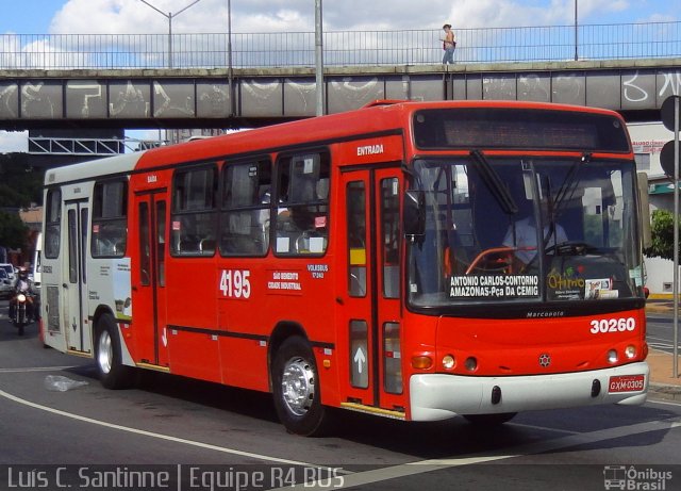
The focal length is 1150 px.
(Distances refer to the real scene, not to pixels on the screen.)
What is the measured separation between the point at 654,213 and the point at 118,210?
3058 cm

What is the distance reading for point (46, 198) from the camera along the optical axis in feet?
60.9

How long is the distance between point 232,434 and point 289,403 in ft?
2.23

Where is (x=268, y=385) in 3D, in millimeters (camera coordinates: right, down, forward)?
(-752, 1459, 12016)

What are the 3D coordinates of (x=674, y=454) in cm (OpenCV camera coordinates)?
(301, 188, 1036)

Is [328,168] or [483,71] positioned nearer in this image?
[328,168]

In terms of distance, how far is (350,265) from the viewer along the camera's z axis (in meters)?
10.8

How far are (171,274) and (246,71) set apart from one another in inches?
821

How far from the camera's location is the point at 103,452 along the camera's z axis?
10555 mm

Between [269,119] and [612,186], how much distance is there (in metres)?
25.0

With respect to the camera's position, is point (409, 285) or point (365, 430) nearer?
point (409, 285)

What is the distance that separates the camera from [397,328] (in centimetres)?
1007

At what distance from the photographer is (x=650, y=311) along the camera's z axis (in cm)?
4075

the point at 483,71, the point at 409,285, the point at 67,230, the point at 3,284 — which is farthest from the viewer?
the point at 3,284

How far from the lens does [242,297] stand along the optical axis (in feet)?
41.1

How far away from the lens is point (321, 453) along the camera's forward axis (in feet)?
34.5

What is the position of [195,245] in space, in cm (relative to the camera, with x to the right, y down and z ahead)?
(-173, 0, 1369)

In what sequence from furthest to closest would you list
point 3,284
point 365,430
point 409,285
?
point 3,284 → point 365,430 → point 409,285

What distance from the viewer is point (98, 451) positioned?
34.8 ft

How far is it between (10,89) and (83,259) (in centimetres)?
1987

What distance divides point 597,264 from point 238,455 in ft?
12.0

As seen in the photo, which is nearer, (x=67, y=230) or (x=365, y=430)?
(x=365, y=430)

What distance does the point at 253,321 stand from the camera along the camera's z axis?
12.3m
